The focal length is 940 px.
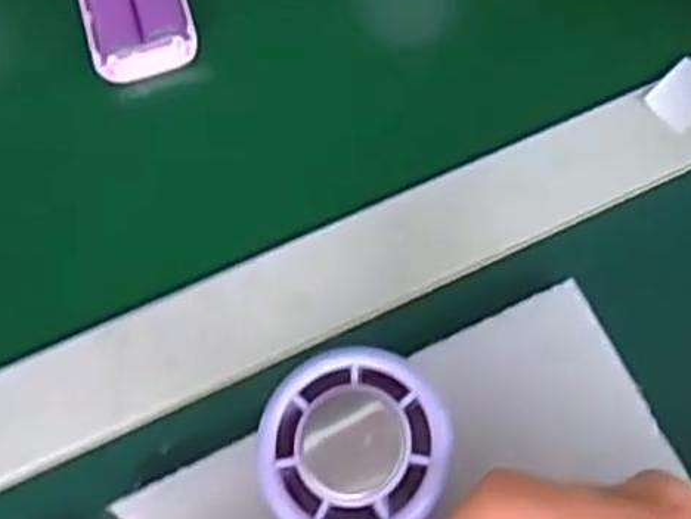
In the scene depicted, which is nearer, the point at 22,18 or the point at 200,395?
the point at 200,395

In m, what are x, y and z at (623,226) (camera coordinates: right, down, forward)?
(0.107, -0.013, 0.355)

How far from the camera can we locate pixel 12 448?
1.162 feet

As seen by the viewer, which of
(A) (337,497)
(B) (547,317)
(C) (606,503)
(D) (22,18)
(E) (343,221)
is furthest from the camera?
(D) (22,18)

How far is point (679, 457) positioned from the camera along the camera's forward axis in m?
0.31

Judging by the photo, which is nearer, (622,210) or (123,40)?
(622,210)

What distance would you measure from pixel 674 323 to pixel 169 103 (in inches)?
13.44

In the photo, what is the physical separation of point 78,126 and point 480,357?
303 millimetres

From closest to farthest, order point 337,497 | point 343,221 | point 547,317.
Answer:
point 337,497
point 547,317
point 343,221

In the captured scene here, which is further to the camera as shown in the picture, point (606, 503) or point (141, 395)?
point (141, 395)

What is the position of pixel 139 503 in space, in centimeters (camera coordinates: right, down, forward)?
(-6.8, 8.0, 33.0)

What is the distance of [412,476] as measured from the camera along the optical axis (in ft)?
0.89

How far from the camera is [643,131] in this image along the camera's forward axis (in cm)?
36.6

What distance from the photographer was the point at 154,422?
0.35 metres

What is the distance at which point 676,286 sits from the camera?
0.35m

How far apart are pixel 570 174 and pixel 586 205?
14 millimetres

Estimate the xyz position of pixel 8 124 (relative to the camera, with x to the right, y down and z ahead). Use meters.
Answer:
(-0.179, -0.073, 0.514)

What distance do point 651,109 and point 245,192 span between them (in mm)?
304

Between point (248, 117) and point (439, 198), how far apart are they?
0.26 metres

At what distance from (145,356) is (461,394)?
11.7 centimetres

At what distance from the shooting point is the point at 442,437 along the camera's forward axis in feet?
0.90

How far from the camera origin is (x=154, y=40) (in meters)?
0.40

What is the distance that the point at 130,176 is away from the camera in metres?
0.57
